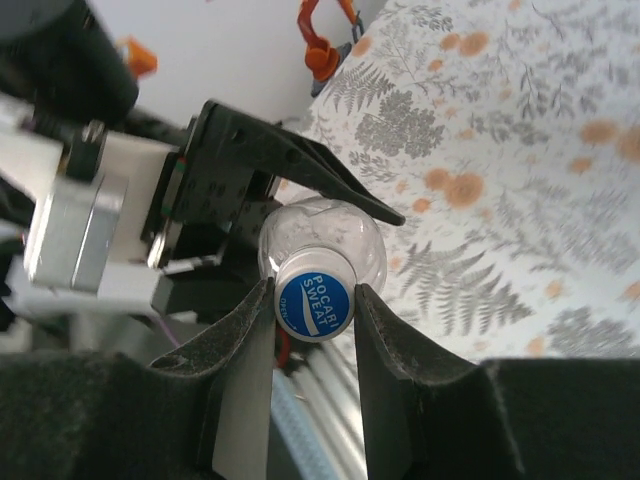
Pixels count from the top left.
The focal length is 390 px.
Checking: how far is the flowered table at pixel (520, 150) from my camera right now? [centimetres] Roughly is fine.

44 centimetres

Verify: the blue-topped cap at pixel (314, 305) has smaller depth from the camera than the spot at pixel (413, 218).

Yes

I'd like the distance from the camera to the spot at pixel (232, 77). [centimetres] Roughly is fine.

69 centimetres

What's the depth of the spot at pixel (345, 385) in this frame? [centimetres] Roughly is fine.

49 centimetres

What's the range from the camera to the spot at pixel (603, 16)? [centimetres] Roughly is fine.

44 centimetres

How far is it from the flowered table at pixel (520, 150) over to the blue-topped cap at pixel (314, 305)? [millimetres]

402 millimetres

